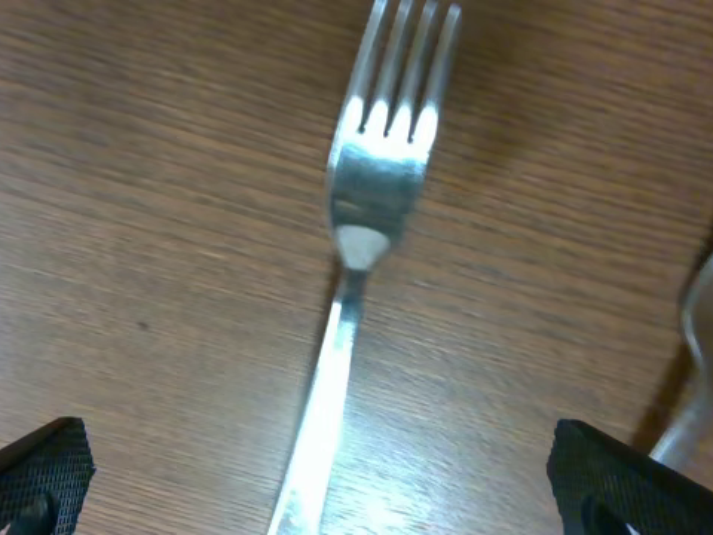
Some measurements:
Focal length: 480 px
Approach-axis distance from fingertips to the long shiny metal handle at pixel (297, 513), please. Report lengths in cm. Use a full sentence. The axial distance from the jaws to the long shiny metal handle at pixel (297, 513) is 4.3 centimeters.
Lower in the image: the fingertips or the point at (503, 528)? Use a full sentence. In the image, the point at (503, 528) appears lower than the fingertips.
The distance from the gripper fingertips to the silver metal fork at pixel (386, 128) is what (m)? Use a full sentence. The Euclidean distance from the gripper fingertips to the silver metal fork at pixel (386, 128) is 0.085 meters.
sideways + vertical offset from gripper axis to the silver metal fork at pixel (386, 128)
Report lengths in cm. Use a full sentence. The sideways and vertical offset from the gripper's axis to the silver metal fork at pixel (386, 128) is 2.0 centimeters right and 5.0 centimeters up.
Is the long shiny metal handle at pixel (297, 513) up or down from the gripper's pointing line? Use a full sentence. To aim directly at the long shiny metal handle at pixel (297, 513), the end effector must shift, in its own frame, down.
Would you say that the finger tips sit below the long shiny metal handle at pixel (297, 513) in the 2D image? No.
